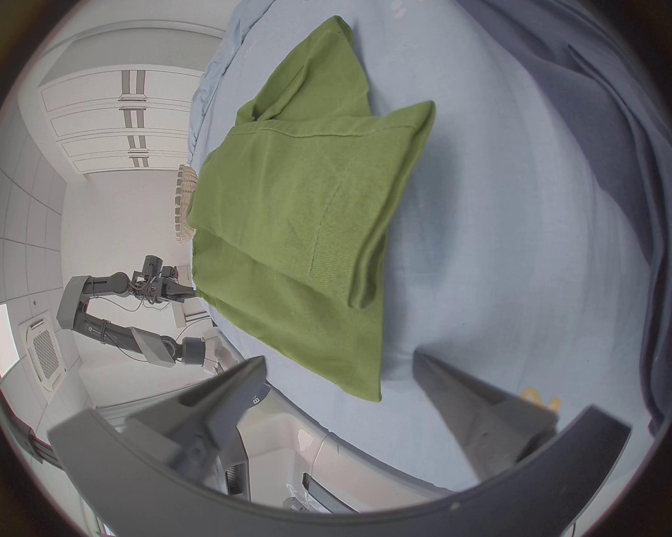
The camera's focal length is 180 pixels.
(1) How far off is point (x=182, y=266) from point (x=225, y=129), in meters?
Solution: 3.186 m.
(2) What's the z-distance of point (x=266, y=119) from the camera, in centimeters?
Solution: 13.9 cm.
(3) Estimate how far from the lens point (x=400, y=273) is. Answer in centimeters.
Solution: 8.3 cm.
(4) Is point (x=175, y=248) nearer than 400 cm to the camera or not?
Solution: Yep.
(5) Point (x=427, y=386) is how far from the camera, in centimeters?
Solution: 7.2 cm.
